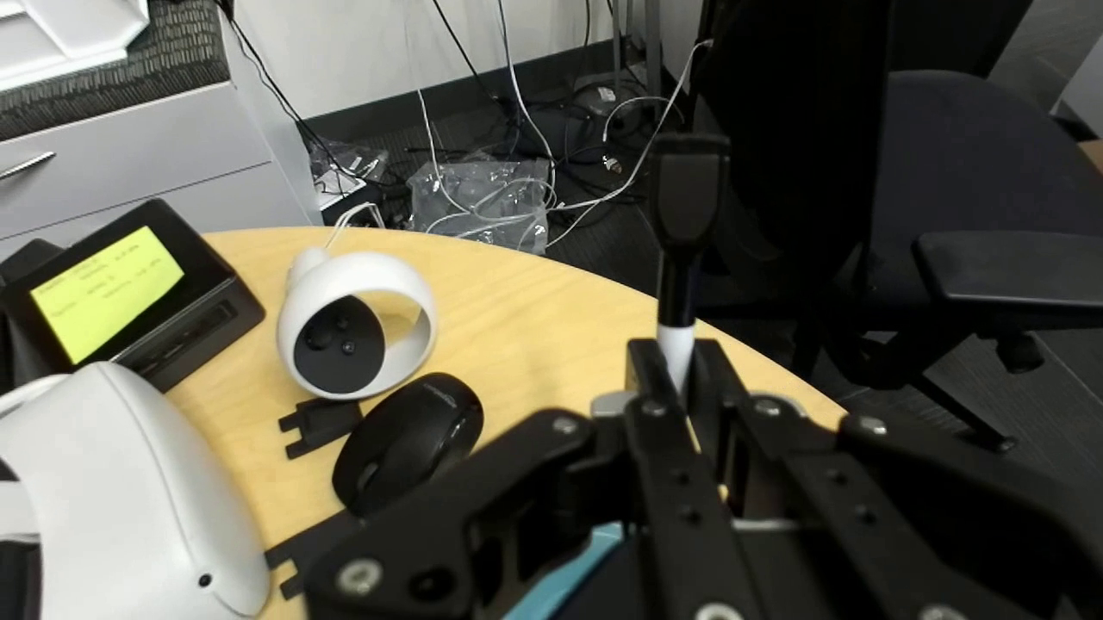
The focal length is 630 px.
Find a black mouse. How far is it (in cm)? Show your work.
Pixel: (408, 438)
Edges: (334, 485), (476, 395)
Size in the image = sqrt((476 - 334)^2 + (485 - 395)^2) = 168 px
Physical size ≈ 9.3 cm
Depth = focal length * physical size / size in the image = 630 * 9.3 / 168 = 34.9 cm
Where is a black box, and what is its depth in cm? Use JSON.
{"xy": [208, 318], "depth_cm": 40.4}
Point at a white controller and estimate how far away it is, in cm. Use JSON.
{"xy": [339, 344], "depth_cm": 39.4}
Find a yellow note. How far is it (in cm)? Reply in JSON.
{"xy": [109, 294], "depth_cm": 39.8}
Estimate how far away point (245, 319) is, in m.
0.429
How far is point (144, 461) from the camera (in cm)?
29.1
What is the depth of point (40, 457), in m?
0.293
